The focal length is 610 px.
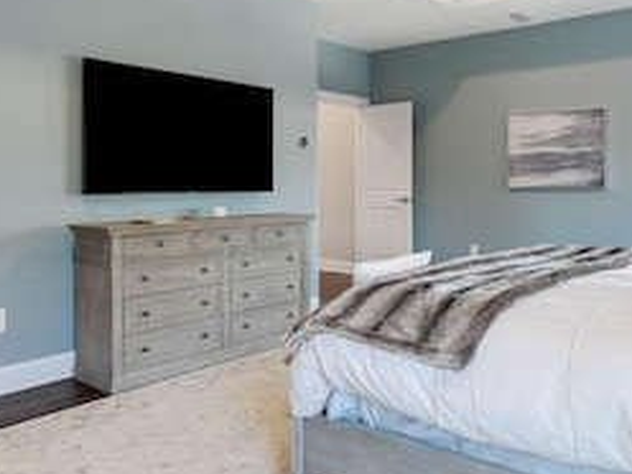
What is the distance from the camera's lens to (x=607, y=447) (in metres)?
1.37

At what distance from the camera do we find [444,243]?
19.7 ft

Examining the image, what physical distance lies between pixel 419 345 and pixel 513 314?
0.91ft

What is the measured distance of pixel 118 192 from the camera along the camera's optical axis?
155 inches

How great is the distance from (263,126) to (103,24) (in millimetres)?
1250

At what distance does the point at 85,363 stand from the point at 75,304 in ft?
1.10

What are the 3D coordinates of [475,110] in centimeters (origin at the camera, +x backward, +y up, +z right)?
(-563, 122, 157)

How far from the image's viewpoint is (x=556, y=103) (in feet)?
16.5

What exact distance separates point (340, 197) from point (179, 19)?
3.94 metres

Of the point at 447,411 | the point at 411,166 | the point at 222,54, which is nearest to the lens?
the point at 447,411

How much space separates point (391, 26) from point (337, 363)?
416 centimetres

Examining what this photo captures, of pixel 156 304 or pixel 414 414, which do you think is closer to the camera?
pixel 414 414

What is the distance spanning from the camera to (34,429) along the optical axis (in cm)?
310

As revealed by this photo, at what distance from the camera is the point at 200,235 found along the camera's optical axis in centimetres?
383

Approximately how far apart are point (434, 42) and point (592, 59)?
1.64 meters

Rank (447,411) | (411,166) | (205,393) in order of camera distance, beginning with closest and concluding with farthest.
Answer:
(447,411) → (205,393) → (411,166)

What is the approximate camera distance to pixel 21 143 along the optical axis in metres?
3.59

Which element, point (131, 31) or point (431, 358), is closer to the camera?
point (431, 358)

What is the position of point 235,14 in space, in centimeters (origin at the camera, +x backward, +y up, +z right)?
(-439, 159, -51)

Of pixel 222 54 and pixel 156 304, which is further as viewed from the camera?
pixel 222 54

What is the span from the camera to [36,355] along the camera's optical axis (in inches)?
147

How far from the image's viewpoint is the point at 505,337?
160 cm

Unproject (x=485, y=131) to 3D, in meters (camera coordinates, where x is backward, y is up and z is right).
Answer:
(-5.57, 1.01, 1.66)
